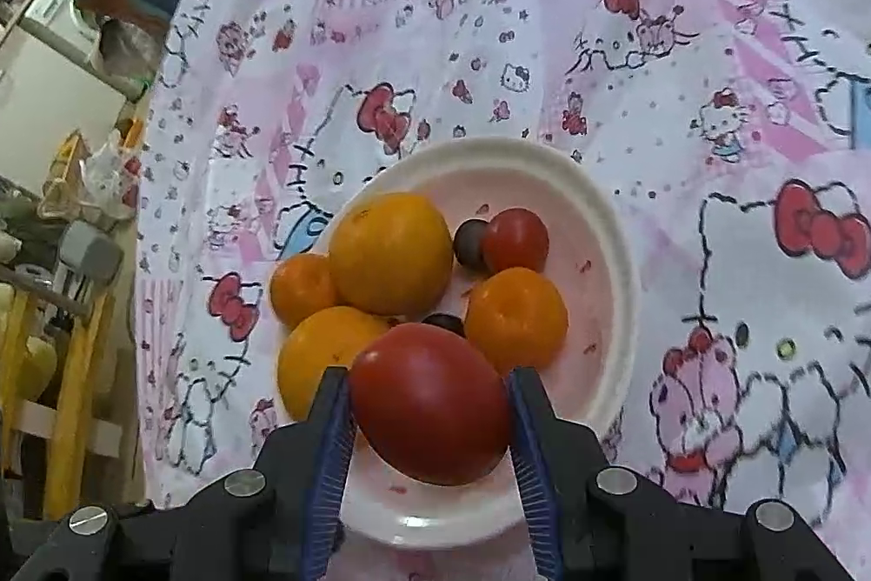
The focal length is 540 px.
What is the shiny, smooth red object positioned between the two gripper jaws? It appears to be a red tomato.
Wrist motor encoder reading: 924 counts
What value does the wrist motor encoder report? 924 counts
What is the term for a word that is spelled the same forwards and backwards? A palindrome
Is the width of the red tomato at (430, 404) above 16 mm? yes
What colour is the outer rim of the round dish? Off-white or cream
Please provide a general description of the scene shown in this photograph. A gripper with two dark jaws is holding an item of produce above a round dish containing several round, fruit-like items. The dish rests on a cloth patterned with cartoon characters. A cluttered area of the room is visible along the left side.
